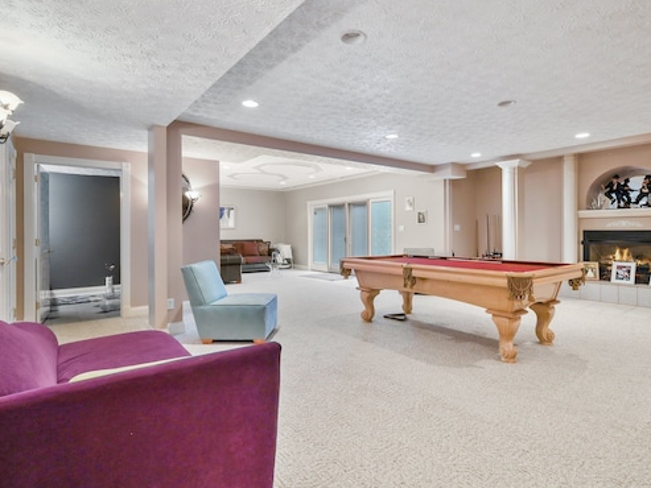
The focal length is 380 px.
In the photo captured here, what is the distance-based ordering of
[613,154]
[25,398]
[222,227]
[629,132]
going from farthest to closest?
[222,227], [613,154], [629,132], [25,398]

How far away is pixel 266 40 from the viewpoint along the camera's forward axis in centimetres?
249

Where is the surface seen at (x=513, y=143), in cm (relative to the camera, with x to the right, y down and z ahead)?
(267, -143, 516)

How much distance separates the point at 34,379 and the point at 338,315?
3692 mm

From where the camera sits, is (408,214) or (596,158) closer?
(596,158)

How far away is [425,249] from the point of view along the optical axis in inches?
245

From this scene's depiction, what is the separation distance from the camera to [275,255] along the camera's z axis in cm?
1149

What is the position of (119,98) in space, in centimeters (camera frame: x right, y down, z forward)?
(-168, -120, 319)

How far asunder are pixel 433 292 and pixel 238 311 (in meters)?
1.87

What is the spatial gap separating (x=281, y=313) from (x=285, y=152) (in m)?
2.20

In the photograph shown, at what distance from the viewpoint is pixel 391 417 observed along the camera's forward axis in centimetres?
220

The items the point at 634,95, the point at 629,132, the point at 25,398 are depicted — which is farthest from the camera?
the point at 629,132

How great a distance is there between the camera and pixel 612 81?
2.97m

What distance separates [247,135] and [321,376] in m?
3.28

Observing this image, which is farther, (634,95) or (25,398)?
(634,95)

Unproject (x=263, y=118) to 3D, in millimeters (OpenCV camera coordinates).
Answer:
(-673, -1396, 4187)

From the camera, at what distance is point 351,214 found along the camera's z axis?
975cm

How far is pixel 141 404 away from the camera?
1.07 meters

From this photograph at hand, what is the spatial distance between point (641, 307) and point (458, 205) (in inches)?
134

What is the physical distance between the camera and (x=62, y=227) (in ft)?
22.9

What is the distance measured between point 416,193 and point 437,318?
3890 millimetres

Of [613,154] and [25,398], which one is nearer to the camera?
[25,398]

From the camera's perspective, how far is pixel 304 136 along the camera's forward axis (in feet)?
16.4
